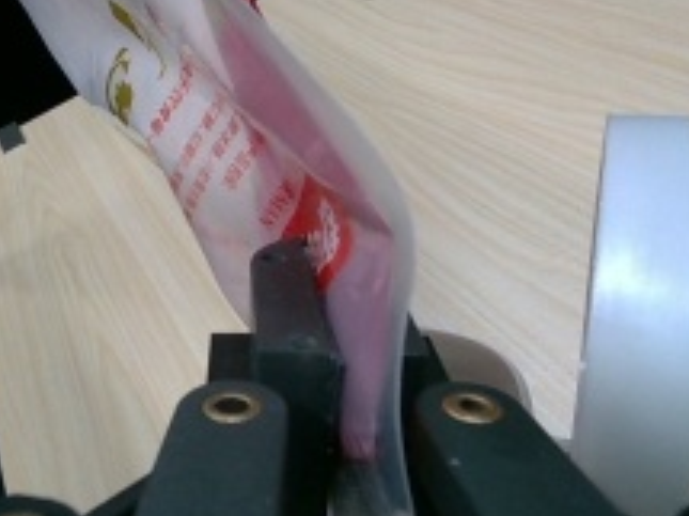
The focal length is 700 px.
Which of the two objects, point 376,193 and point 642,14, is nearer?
point 376,193

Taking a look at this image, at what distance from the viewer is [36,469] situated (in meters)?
0.31

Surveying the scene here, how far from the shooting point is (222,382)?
7.5cm

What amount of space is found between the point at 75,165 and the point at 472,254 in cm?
31.2

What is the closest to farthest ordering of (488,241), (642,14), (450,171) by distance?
(488,241)
(450,171)
(642,14)

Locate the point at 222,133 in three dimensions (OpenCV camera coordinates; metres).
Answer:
(-0.023, -0.024, 0.131)

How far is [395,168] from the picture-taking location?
40.5 cm

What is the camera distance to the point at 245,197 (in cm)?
13.5

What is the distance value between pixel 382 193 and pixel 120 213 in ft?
1.29

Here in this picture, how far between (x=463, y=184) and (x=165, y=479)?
33.6 cm

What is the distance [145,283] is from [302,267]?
11.85 inches

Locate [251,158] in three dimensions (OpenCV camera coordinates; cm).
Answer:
(-1.7, -1.8, 12.6)

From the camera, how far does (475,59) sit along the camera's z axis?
0.47m

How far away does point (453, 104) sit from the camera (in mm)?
434

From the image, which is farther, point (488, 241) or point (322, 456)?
point (488, 241)

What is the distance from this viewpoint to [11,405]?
34.2cm

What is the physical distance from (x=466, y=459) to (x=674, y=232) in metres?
0.04

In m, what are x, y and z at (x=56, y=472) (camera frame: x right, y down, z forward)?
(-0.132, 0.099, 0.305)

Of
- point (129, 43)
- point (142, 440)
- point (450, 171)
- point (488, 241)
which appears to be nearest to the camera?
point (129, 43)

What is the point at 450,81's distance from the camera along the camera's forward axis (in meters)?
0.45

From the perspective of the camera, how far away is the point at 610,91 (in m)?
0.41

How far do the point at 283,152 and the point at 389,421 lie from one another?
0.166ft

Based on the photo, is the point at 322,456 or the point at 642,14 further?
the point at 642,14
